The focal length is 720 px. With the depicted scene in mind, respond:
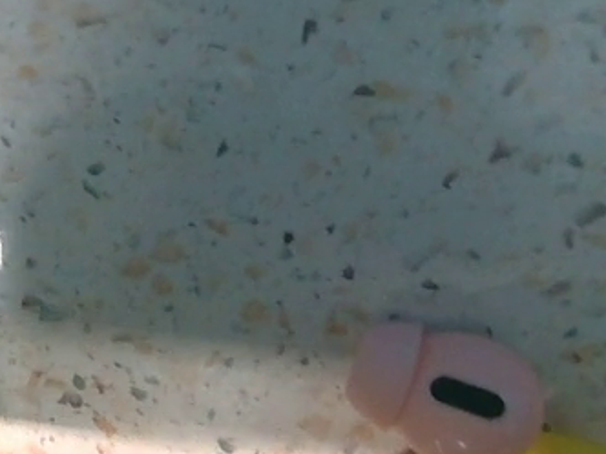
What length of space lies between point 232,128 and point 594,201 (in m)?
0.04

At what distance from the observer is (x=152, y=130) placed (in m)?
0.08

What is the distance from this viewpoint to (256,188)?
0.08 metres

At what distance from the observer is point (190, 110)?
0.08 meters

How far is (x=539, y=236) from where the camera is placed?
3.30 inches

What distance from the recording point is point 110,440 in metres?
0.10

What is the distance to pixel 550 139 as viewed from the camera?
0.260 feet

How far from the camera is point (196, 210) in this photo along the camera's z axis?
0.09 meters

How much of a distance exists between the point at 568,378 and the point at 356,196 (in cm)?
3.5

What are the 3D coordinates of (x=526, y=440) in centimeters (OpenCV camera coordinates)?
(2.4, 2.3, 8.2)

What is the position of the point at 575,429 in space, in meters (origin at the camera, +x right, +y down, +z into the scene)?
(0.034, 0.025, 0.093)

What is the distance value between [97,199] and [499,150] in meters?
0.05

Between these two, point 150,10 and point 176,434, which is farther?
point 176,434

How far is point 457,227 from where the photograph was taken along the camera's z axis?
0.08 m

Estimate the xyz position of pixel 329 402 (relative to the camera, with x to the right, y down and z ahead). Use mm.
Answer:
(3, 23, 95)

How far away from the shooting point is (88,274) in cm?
9.0

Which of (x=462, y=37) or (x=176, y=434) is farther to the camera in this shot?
(x=176, y=434)

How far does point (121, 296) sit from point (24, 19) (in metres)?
0.04
